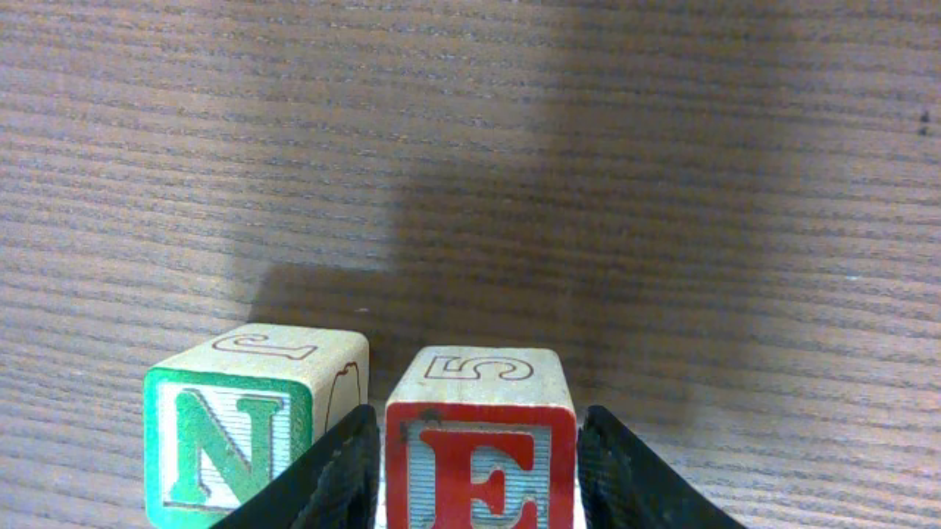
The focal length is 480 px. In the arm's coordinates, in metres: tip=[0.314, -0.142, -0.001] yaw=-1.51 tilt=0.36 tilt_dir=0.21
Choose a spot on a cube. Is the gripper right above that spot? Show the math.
Cube: pixel (250, 394)
Going straight down, the gripper lands at: (469, 434)
Offset right in the picture ≈ -0.034 m
Offset up in the picture ≈ 0.014 m
Picture right, in the arm's axes = (cos(yaw), sin(yaw)) = (cos(-1.51), sin(-1.51)) = (0.061, -0.998)
Picture up, in the arm's axes = (-sin(yaw), cos(yaw)) = (0.998, 0.061)
Move = offset right × picture right + offset up × picture up = -0.034 × (0.061, -0.998) + 0.014 × (0.998, 0.061) = (0.012, 0.035) m
New position = tip + move = (0.314, -0.142) + (0.012, 0.035) = (0.326, -0.107) m
Distance to move = √(0.012² + 0.035²) = 0.037 m
Lined up (within 0.02 m)? 0.037 ≥ 0.02, so no
